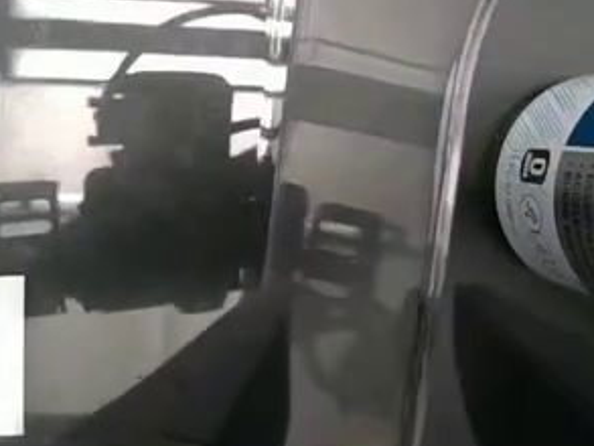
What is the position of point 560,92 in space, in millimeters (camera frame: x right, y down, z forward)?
(63, -31, 153)

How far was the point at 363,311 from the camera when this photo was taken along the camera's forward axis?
0.560 ft

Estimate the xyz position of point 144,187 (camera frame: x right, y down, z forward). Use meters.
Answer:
(-0.036, -0.009, 0.158)

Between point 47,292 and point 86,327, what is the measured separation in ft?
0.040

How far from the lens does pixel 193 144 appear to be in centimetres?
15.8

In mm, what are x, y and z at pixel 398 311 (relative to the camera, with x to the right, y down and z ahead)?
(27, 23, 172)

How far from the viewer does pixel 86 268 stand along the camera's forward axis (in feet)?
0.519

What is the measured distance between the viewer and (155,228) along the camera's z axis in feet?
0.523

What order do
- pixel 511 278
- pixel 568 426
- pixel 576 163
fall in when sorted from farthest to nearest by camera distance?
pixel 511 278 > pixel 576 163 > pixel 568 426

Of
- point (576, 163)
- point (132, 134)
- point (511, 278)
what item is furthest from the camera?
point (511, 278)

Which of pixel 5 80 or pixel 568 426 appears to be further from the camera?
pixel 5 80

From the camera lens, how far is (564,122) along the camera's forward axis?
14.2 cm

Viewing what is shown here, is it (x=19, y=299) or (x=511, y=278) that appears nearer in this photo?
(x=19, y=299)

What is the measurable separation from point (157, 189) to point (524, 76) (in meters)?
0.099

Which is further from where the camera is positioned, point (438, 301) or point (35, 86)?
point (438, 301)

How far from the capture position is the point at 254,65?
0.158m

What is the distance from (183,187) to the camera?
0.159 metres

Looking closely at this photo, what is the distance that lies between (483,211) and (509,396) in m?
0.096

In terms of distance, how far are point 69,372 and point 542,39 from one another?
146mm

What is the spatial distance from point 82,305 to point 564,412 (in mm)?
120

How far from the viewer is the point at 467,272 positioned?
175 millimetres

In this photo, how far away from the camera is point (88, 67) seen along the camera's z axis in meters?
0.152

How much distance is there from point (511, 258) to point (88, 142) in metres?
0.113
